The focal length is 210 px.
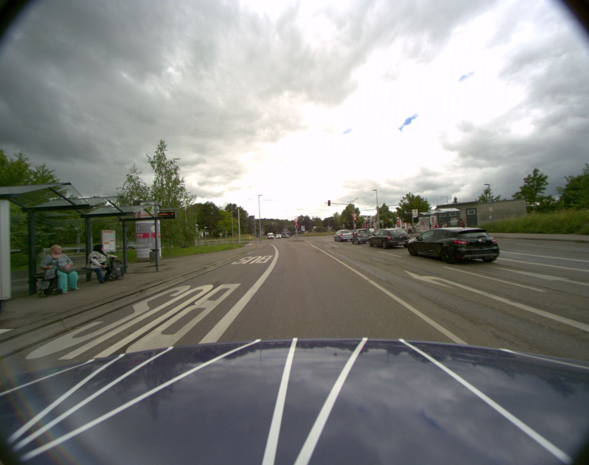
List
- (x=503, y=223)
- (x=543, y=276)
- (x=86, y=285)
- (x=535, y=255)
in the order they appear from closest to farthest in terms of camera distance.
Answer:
1. (x=543, y=276)
2. (x=86, y=285)
3. (x=535, y=255)
4. (x=503, y=223)

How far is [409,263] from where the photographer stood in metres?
9.55

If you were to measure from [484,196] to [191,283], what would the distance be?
52.9 metres

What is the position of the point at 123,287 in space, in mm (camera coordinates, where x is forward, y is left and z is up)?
(6818, 5674, -1726)

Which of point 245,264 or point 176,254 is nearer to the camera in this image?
point 245,264

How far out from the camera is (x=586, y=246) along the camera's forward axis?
414 inches

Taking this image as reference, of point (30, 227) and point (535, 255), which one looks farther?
point (535, 255)

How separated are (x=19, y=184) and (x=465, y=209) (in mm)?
46847

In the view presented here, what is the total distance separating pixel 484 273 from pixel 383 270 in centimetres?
306

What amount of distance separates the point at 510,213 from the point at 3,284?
37.9m

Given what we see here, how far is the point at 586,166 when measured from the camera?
19.3 m

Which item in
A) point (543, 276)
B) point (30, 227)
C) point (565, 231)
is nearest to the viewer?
point (30, 227)

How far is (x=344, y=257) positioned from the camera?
507 inches

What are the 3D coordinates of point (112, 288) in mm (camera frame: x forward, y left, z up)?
(6672, 5913, -1737)

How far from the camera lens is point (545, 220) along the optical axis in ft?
54.9

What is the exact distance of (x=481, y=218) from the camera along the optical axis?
86.2 feet

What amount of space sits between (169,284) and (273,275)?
364cm

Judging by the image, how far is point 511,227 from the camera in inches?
738

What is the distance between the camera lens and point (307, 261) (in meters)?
12.1

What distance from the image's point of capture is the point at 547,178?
67.1 ft

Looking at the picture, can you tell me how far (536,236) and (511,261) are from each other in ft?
35.1

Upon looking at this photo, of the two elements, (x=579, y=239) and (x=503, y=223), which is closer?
(x=579, y=239)

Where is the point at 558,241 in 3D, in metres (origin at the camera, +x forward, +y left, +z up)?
(12.05, -15.32, -0.39)
